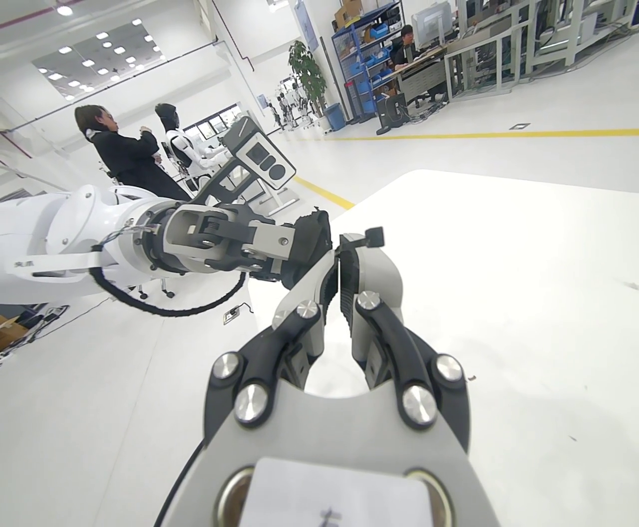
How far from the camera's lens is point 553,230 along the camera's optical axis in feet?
1.101

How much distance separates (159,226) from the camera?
0.186m

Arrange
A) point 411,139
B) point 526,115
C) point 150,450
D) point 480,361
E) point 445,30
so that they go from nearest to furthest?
1. point 480,361
2. point 150,450
3. point 526,115
4. point 411,139
5. point 445,30

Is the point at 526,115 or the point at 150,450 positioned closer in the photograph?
the point at 150,450

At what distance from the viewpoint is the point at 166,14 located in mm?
4603

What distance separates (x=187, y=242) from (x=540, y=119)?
294.6 cm

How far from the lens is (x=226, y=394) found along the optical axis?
2.49 inches

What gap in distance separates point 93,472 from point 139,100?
6558 millimetres

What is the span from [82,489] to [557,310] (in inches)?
78.73

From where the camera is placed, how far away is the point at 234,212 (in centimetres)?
16.9

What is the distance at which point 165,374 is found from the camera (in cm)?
141.4

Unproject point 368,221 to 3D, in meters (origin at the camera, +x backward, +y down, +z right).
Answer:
(-0.558, -0.061, 0.074)

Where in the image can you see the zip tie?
(374, 236)

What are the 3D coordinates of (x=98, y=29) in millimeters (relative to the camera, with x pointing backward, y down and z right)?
(-4232, -4194, -4652)

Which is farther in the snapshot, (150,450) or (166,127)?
(166,127)

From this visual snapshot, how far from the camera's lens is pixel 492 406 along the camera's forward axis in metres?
0.215

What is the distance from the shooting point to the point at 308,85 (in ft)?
15.483

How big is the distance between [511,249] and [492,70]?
4352 millimetres
